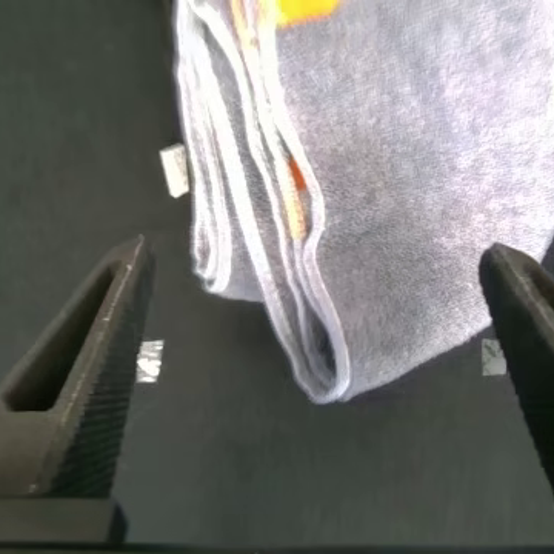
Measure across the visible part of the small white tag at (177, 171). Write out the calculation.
Actual size ≈ 2.6 cm
Endpoints: (171, 147), (183, 195)
Apparent size = √((183 − 171)² + (195 − 147)²) = 49 px
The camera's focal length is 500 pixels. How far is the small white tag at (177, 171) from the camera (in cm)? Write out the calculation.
Distance from the camera = focal length × actual size ÷ apparent size = 500 × 2.6 ÷ 49 = 26.5 cm
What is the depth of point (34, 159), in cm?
25.4
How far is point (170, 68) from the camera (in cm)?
25.6
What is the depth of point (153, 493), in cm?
31.5
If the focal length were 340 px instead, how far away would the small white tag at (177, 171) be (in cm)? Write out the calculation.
Distance from the camera = focal length × actual size ÷ apparent size = 340 × 2.6 ÷ 49 = 18.0 cm
